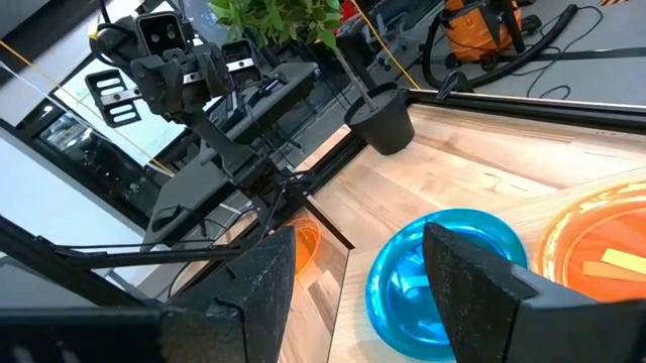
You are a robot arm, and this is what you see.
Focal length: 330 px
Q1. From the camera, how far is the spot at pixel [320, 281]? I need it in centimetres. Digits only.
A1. 50.5

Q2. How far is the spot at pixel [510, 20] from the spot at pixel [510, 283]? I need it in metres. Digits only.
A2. 2.700

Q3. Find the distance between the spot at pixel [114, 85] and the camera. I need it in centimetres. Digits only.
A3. 34.9

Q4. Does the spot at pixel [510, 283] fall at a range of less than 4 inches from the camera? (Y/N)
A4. Y

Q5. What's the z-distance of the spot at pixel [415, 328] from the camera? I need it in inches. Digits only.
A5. 12.0

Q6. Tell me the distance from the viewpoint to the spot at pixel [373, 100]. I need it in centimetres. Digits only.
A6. 66.0

